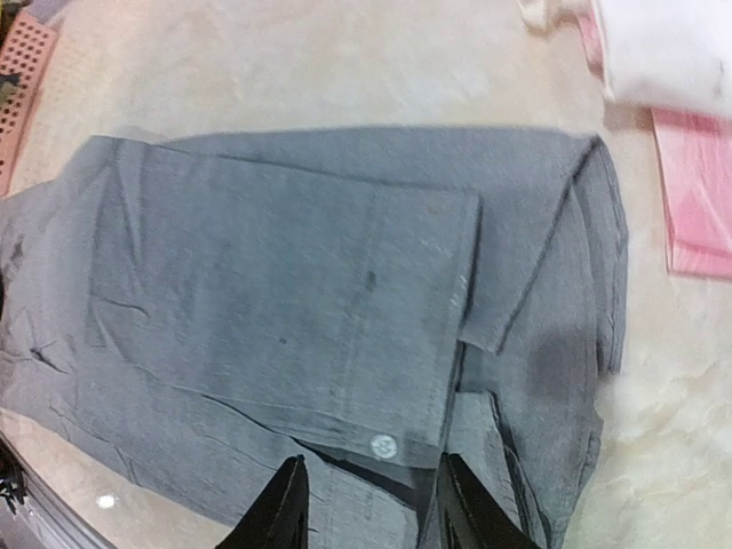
[request] For the part of the grey cloth @ 232,303 to be deleted by the crop, which half of the frame should be trimmed off, right or left?
[reply] left
[request] Looking at this photo directly, which side of the picture is the grey cloth @ 232,303 on, right or left?
[reply] left
